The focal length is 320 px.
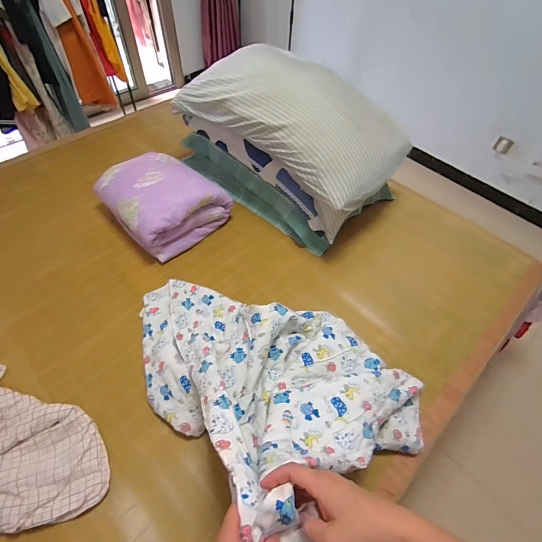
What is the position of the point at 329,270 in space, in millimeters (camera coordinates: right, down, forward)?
(189, -1, 1044)

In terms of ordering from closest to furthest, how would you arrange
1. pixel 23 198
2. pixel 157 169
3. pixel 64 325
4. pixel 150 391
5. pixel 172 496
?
pixel 172 496 < pixel 150 391 < pixel 64 325 < pixel 157 169 < pixel 23 198

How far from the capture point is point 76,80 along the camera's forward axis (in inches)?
63.50

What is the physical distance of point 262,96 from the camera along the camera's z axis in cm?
90.6

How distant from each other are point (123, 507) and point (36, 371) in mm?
395

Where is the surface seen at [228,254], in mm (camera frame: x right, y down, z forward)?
(-137, -52, 1042)

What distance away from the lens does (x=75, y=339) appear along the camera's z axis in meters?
0.863

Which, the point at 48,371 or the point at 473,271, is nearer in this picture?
the point at 48,371

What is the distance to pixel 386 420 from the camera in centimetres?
70.6

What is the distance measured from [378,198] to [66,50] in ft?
5.224

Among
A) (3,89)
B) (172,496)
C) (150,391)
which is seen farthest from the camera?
(3,89)

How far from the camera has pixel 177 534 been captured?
2.060ft

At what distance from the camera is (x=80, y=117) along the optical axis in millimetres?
1736

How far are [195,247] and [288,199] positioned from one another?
13.57 inches

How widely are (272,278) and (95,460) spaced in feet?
2.028

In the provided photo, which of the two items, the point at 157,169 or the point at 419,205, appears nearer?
the point at 157,169

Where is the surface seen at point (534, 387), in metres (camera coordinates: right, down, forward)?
(1.495, 0.658, 1.823)

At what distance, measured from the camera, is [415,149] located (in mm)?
2321

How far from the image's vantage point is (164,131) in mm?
1592

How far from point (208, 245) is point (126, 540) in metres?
0.757

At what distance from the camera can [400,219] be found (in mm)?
1176

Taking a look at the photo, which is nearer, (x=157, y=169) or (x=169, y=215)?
(x=169, y=215)

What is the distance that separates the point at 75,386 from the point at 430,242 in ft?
3.767
